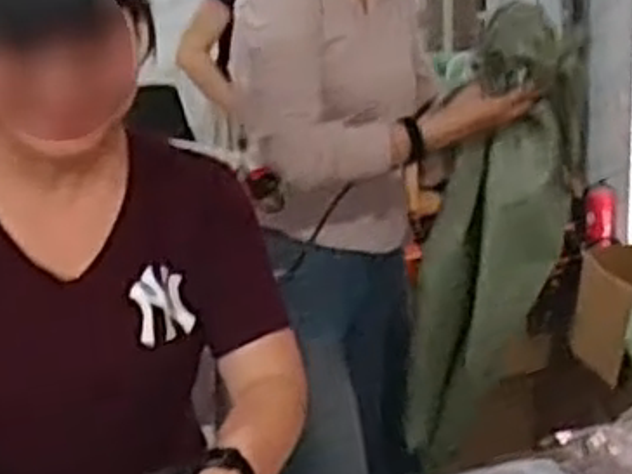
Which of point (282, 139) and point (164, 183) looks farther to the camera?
point (282, 139)

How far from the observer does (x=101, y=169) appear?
1158mm

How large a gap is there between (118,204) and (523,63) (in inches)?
22.78

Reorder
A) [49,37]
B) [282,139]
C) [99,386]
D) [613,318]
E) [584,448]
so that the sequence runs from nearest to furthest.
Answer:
[49,37] → [99,386] → [584,448] → [282,139] → [613,318]

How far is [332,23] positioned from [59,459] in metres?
0.757

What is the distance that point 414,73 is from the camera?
5.920 ft

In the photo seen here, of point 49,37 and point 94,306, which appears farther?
point 94,306

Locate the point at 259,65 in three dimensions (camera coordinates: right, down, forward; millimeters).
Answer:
(-77, -244, 1534)

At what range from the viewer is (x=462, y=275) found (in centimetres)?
160.0

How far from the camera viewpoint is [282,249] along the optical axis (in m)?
1.630

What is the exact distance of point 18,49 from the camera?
39.68 inches

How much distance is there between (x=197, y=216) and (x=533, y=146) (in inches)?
24.44

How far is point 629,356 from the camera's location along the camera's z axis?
2.135 metres

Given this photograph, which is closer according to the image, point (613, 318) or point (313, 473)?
point (313, 473)

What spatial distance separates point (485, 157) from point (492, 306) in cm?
23.9

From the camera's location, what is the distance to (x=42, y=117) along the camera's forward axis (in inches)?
40.36

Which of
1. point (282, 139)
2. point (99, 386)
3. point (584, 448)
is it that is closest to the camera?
point (99, 386)

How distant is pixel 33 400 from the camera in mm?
1116

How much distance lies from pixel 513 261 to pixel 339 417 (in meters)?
0.360

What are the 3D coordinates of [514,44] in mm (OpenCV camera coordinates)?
(265, -259, 1396)

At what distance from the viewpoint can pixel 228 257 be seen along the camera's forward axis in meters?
1.168

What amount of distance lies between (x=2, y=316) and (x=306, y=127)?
0.537 m

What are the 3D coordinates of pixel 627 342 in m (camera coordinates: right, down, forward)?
(0.638, 0.220, 2.117)
